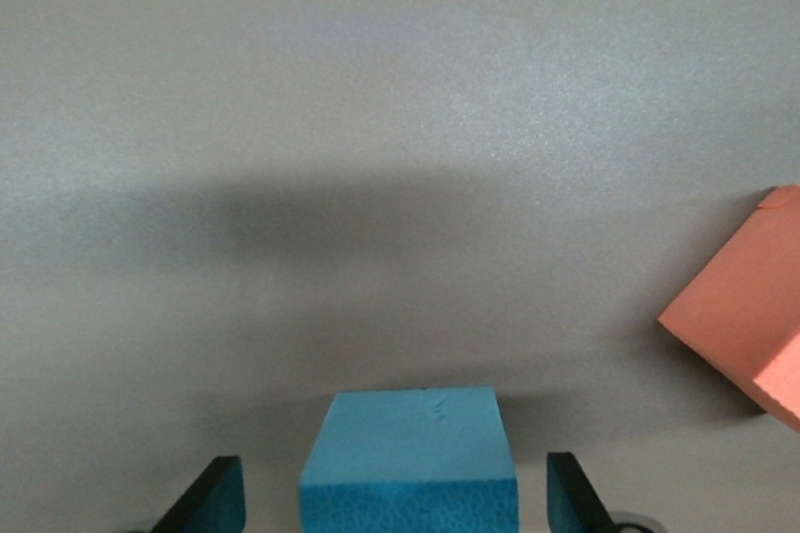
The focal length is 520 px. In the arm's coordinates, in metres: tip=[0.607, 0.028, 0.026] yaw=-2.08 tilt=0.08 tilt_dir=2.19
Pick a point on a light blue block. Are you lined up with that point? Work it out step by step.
Light blue block: at (408, 492)
Going straight down, the gripper lands at: (395, 461)
Gap right in the image ≈ 0.006 m
Gap up in the image ≈ 0.010 m (as if seen from straight overhead; perspective puts the point's pixel below the landing spot)
Image right, in the arm's axes = (cos(yaw), sin(yaw)) = (cos(-2.08), sin(-2.08)) = (-0.487, -0.873)
Image up, in the arm's axes = (-sin(yaw), cos(yaw)) = (0.873, -0.487)
Move = gap right × image right + gap up × image up = 0.006 × (-0.487, -0.873) + 0.010 × (0.873, -0.487) = (0.006, -0.010) m
Target = tip + move = (0.607, 0.028) + (0.006, -0.010) = (0.613, 0.018) m
Length of the move = √(0.006² + (-0.010)²) = 0.012 m
Lined up (within 0.02 m)? 0.012 < 0.02, so yes
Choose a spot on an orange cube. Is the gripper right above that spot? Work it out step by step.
Orange cube: at (781, 353)
Going straight down, the gripper lands at: (395, 461)
Gap right in the image ≈ 0.099 m
Gap up in the image ≈ 0.045 m
Image right, in the arm's axes = (cos(yaw), sin(yaw)) = (cos(-2.08), sin(-2.08)) = (-0.487, -0.873)
Image up, in the arm's axes = (-sin(yaw), cos(yaw)) = (0.873, -0.487)
Move = gap right × image right + gap up × image up = 0.099 × (-0.487, -0.873) + 0.045 × (0.873, -0.487) = (-0.009, -0.108) m
Target = tip + move = (0.607, 0.028) + (-0.009, -0.108) = (0.598, -0.080) m
Length of the move = √((-0.009)² + (-0.108)²) = 0.108 m
Lined up (within 0.02 m)? 0.108 ≥ 0.02, so no
